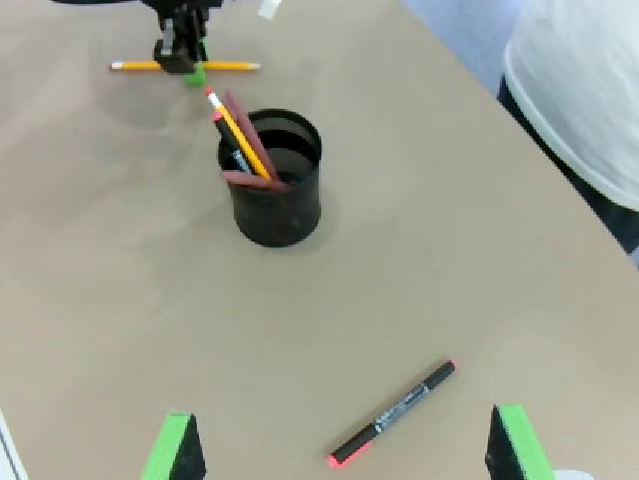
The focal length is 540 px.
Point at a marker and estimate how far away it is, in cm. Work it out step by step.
Location: (360, 441)
Edge pixels: (330, 466), (456, 365)
Apparent span = √((456 - 330)² + (466 - 365)²) = 161 px
Real span ≈ 13.4 cm
Distance = focal length · real span / apparent span = 540 · 13.4 / 161 = 44.9 cm
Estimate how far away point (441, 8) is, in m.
1.993
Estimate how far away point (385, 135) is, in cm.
54.5
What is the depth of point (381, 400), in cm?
44.2
